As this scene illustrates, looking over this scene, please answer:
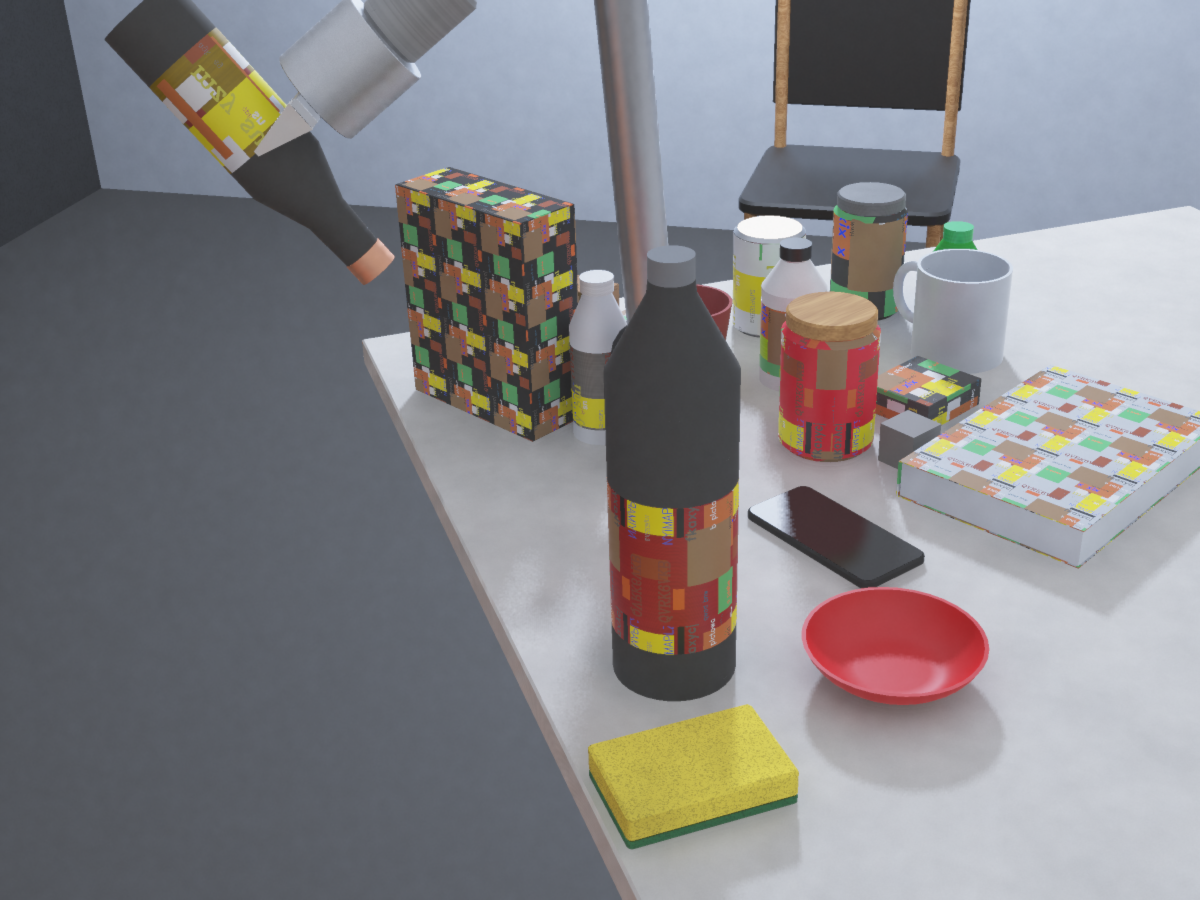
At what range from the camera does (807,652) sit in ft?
3.328

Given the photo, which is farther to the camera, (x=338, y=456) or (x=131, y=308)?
(x=131, y=308)

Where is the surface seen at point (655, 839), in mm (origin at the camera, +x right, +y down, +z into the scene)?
(34, 236, 896)

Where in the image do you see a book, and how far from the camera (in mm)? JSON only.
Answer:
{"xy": [1056, 463], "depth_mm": 1222}

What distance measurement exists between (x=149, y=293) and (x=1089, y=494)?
323.9cm

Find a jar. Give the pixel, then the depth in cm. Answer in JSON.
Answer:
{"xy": [829, 376], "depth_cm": 125.9}

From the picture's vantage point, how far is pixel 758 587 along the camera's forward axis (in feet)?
3.729

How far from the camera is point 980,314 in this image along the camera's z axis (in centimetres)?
142.2

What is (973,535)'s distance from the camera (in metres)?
1.193

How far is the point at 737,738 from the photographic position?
3.090 feet

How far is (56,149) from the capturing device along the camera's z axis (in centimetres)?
451.3

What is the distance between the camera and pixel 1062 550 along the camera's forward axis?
1.153 metres

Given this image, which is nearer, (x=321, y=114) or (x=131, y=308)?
(x=321, y=114)

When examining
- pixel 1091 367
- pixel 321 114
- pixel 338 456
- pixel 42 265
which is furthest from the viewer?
pixel 42 265

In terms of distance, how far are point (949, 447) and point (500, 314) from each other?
40.8 centimetres

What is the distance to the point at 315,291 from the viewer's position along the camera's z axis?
3.935 meters

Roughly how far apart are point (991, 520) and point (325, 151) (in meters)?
3.613

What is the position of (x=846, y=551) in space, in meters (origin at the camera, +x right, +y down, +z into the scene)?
(0.194, 0.080, 1.162)

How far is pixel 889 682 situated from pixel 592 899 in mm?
1098
